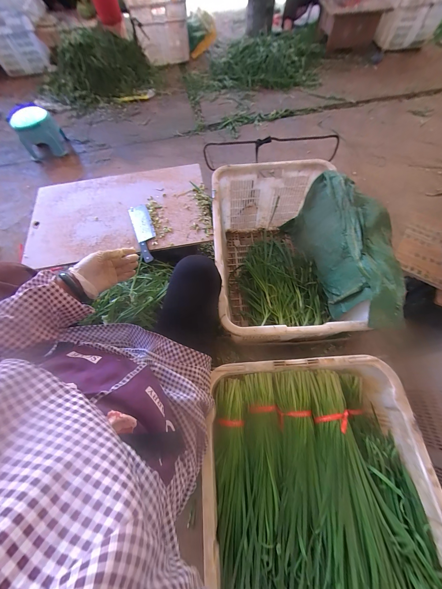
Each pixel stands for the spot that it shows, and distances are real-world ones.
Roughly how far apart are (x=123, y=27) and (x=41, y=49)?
552mm

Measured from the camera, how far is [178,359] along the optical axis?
44.0 cm

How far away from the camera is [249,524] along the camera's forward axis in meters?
0.436

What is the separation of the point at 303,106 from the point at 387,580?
8.726 ft

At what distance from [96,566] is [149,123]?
212.1 centimetres

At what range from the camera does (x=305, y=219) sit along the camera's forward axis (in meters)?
0.980

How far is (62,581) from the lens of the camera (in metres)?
0.120

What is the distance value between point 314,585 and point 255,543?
11.0 cm

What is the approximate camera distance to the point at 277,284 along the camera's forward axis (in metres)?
0.927

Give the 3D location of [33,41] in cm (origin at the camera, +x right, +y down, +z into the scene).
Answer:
(-117.0, -157.7, 133.3)

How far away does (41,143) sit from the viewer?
1.264 m

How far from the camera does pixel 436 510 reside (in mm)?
426

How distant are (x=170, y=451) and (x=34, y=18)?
228.3 cm

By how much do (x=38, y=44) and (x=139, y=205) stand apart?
1.539m

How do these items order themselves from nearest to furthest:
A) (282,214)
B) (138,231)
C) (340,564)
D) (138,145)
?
1. (340,564)
2. (138,231)
3. (282,214)
4. (138,145)

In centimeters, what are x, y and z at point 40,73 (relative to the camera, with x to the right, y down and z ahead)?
(-122.8, -150.2, 145.4)

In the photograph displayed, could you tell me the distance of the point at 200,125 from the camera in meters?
1.589

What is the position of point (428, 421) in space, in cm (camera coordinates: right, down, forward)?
(70.5, 43.0, 72.6)

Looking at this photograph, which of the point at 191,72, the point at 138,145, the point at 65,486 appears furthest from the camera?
the point at 191,72

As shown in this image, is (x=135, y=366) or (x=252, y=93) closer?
(x=135, y=366)

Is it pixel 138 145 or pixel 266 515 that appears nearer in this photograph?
pixel 266 515

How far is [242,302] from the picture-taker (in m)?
0.996

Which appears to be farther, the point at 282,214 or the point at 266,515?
the point at 282,214
